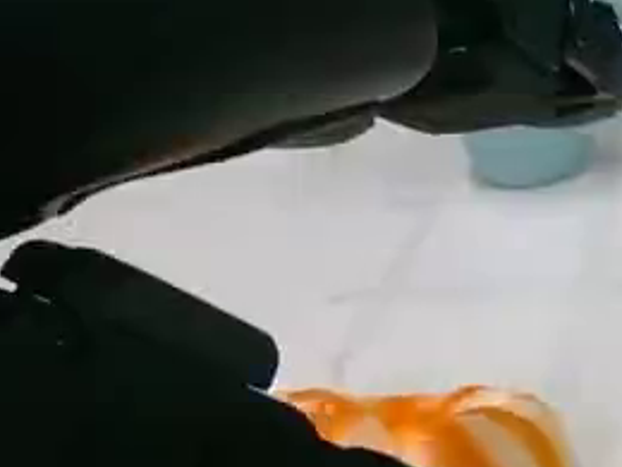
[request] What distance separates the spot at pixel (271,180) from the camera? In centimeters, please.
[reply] That's 59.1 cm.
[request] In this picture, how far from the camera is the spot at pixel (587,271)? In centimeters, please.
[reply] Maybe 40.1 cm.
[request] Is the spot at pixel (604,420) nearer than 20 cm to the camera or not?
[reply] no
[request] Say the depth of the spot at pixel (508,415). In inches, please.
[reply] 10.3 in or so.
